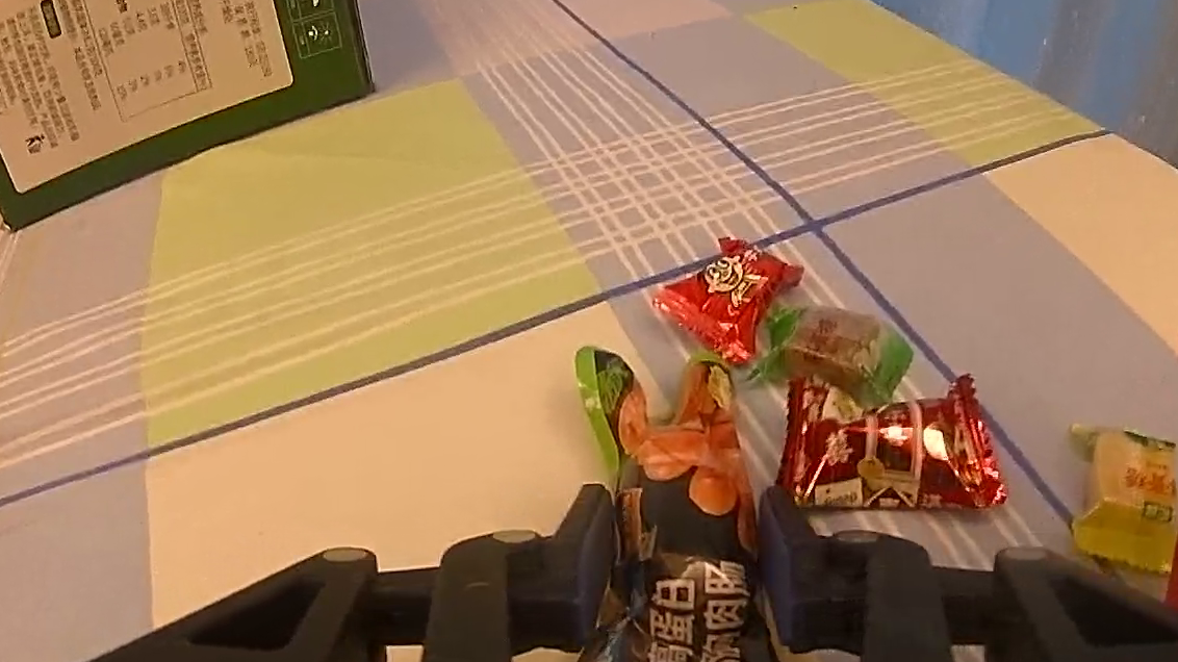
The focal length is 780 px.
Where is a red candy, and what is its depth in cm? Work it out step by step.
Location: (723, 301)
Edges: (697, 337), (751, 246)
Size in the image = √((751 − 697)² + (337 − 246)²) = 106 px
True size ≈ 3.1 cm
Depth = focal length × true size ÷ size in the image = 780 × 3.1 ÷ 106 = 22.8 cm
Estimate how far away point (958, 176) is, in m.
0.279
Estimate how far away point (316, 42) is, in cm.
30.5
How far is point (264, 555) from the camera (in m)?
0.165
